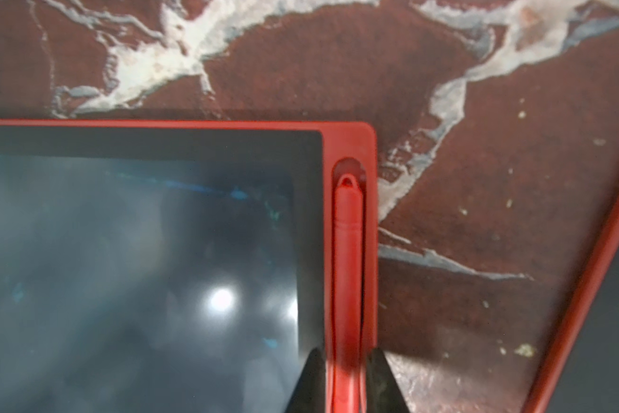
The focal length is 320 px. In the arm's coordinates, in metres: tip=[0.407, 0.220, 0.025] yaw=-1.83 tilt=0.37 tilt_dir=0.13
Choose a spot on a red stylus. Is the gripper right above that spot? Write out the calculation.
Red stylus: at (348, 276)
Spot straight below the gripper: (346, 360)
Offset right in the picture ≈ -0.001 m
Offset up in the picture ≈ 0.026 m
Picture right, in the arm's axes = (cos(yaw), sin(yaw)) = (cos(-1.83), sin(-1.83)) = (-0.256, -0.967)
Picture up, in the arm's axes = (-sin(yaw), cos(yaw)) = (0.967, -0.256)
Move = offset right · picture right + offset up · picture up = -0.001 · (-0.256, -0.967) + 0.026 · (0.967, -0.256) = (0.025, -0.006) m
Target = tip + move = (0.407, 0.220) + (0.025, -0.006) = (0.432, 0.214) m
Length of the move = √(0.025² + (-0.006)²) = 0.026 m
Lined up (within 0.02 m)? 0.026 ≥ 0.02, so no
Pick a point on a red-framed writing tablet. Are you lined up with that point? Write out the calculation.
Red-framed writing tablet: at (95, 272)
Spot straight below the gripper: (346, 360)
Offset right in the picture ≈ -0.093 m
Offset up in the picture ≈ 0.018 m
Picture right, in the arm's axes = (cos(yaw), sin(yaw)) = (cos(-1.83), sin(-1.83)) = (-0.256, -0.967)
Picture up, in the arm's axes = (-sin(yaw), cos(yaw)) = (0.967, -0.256)
Move = offset right · picture right + offset up · picture up = -0.093 · (-0.256, -0.967) + 0.018 · (0.967, -0.256) = (0.041, 0.085) m
Target = tip + move = (0.407, 0.220) + (0.041, 0.085) = (0.448, 0.305) m
Length of the move = √(0.041² + 0.085²) = 0.094 m
Lined up (within 0.02 m)? 0.094 ≥ 0.02, so no
